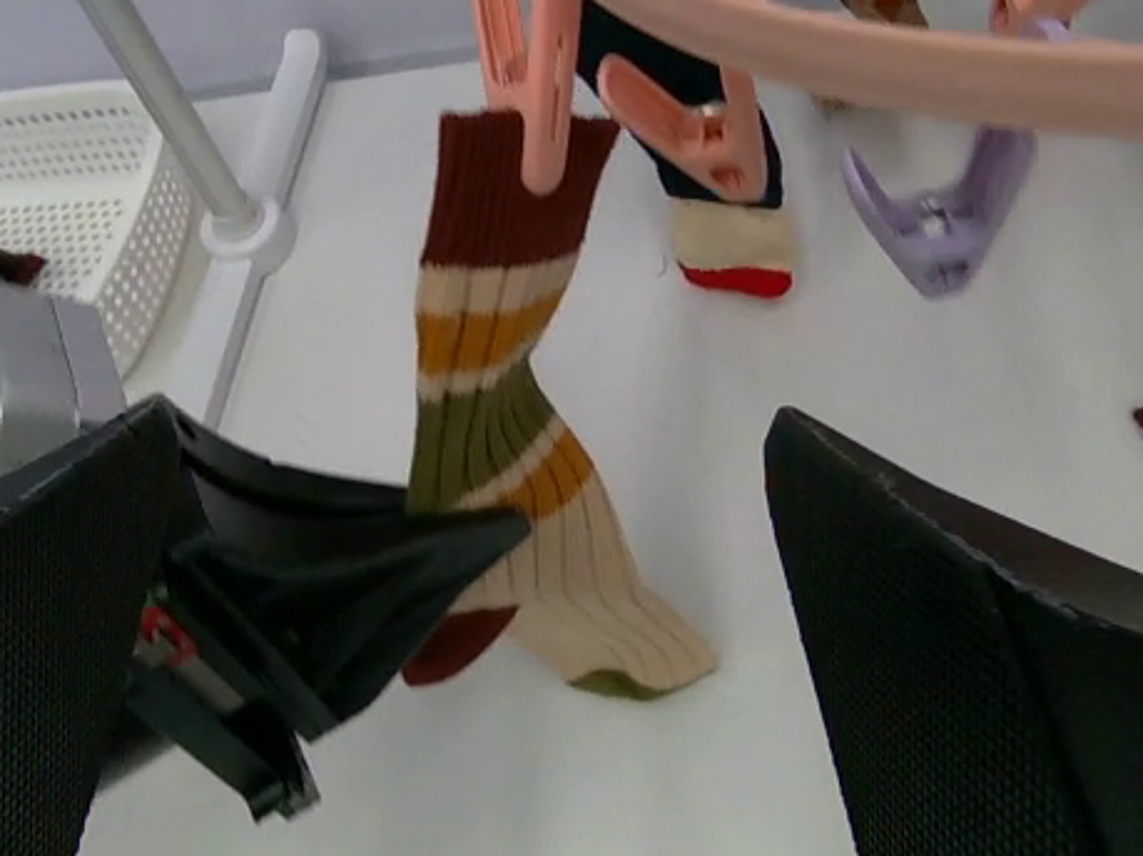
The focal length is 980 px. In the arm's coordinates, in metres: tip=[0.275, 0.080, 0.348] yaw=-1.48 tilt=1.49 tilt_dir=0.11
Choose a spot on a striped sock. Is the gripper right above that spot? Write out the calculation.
Striped sock: pixel (494, 444)
Where the gripper would land: (696, 789)
Error right in the picture ~ -0.026 m
Error up in the picture ~ 0.055 m
Picture right, in the arm's axes = (cos(yaw), sin(yaw)) = (cos(-1.48), sin(-1.48)) = (0.091, -0.996)
Picture up, in the arm's axes = (-sin(yaw), cos(yaw)) = (0.996, 0.091)
Move = error right * picture right + error up * picture up = -0.026 * (0.091, -0.996) + 0.055 * (0.996, 0.091) = (0.052, 0.031) m
Target = tip + move = (0.275, 0.080) + (0.052, 0.031) = (0.327, 0.111) m
Length of the move = sqrt(0.052**2 + 0.031**2) = 0.061 m
Lined up (within 0.02 m)? 0.061 >= 0.02, so no
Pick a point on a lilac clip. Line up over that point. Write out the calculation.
Lilac clip: pixel (937, 235)
Where the gripper would land: (696, 789)
Error right in the picture ~ 0.086 m
Error up in the picture ~ 0.057 m
Picture right, in the arm's axes = (cos(yaw), sin(yaw)) = (cos(-1.48), sin(-1.48)) = (0.091, -0.996)
Picture up, in the arm's axes = (-sin(yaw), cos(yaw)) = (0.996, 0.091)
Move = error right * picture right + error up * picture up = 0.086 * (0.091, -0.996) + 0.057 * (0.996, 0.091) = (0.065, -0.080) m
Target = tip + move = (0.275, 0.080) + (0.065, -0.080) = (0.340, 0.000) m
Length of the move = sqrt(0.065**2 + (-0.080)**2) = 0.103 m
Lined up before moving (within 0.02 m)? 0.103 >= 0.02, so no
